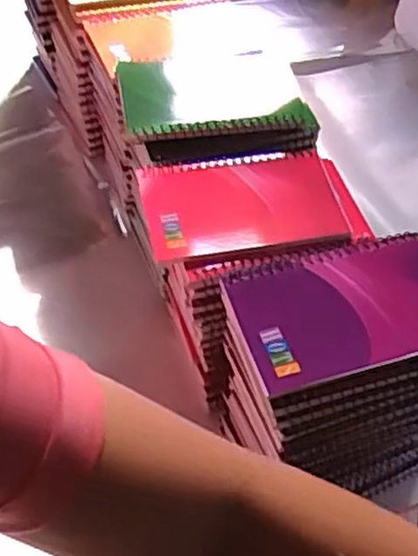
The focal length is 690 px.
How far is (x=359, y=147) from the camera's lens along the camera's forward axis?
0.713 m

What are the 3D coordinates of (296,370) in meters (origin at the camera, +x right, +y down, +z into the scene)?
(0.047, 0.049, 0.365)

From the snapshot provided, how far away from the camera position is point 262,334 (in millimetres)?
379

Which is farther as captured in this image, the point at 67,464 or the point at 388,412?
the point at 388,412

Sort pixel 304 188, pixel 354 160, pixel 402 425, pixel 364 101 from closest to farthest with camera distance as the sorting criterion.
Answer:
pixel 402 425, pixel 304 188, pixel 354 160, pixel 364 101

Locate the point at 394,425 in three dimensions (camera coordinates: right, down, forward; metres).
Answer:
(0.115, 0.091, 0.421)

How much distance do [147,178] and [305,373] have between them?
18.7 centimetres

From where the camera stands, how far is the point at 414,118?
756 millimetres

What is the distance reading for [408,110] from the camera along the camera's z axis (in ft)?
2.506

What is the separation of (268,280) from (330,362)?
0.214 ft

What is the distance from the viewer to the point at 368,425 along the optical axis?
1.312 feet

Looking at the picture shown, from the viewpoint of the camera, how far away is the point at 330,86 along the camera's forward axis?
0.790 meters

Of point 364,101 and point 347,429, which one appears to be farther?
point 364,101

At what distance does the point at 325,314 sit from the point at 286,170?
14.1cm

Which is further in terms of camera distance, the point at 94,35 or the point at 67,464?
the point at 94,35

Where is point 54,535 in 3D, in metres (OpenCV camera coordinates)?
(-0.054, 0.090, 0.246)

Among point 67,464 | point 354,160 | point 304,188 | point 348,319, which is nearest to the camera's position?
point 67,464

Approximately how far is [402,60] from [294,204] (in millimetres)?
430

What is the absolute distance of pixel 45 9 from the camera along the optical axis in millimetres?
675

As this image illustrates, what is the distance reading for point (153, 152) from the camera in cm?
48.9

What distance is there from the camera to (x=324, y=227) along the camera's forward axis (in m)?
0.462

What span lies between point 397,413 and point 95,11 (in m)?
0.407

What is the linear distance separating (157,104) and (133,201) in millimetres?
139
